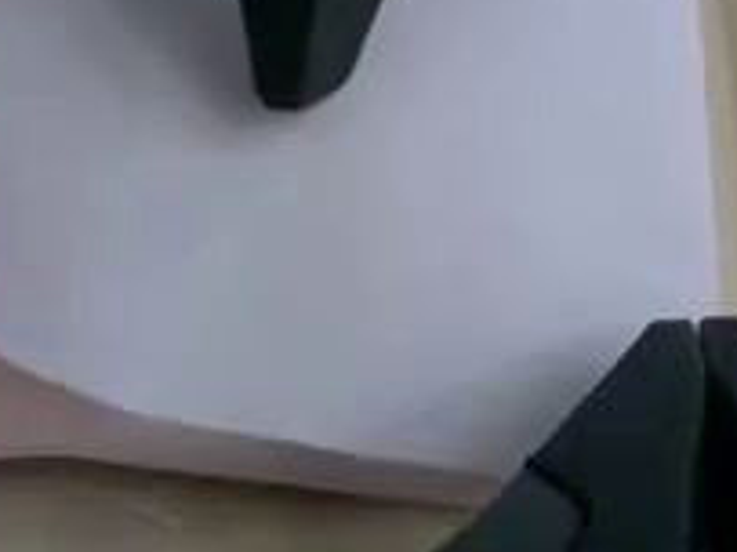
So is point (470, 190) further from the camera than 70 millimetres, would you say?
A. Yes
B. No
A
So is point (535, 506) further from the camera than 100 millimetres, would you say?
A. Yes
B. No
B
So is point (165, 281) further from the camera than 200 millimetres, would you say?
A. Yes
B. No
B
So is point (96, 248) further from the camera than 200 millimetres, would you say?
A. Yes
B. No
B
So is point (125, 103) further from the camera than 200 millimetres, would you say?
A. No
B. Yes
A
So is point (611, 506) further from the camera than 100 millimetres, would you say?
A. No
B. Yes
A
